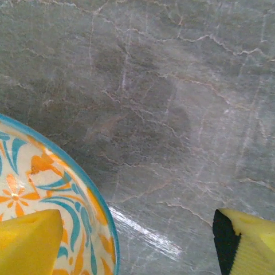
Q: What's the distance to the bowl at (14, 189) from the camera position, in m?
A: It's 0.12 m away.
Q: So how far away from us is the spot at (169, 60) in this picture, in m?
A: Looks like 0.12 m.
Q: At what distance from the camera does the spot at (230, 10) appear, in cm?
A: Depth: 11 cm.
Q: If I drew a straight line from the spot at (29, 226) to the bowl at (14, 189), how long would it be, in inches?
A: Just about 2 in.
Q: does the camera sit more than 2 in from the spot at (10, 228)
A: Yes
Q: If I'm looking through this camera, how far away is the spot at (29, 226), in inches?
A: Looks like 3 in.
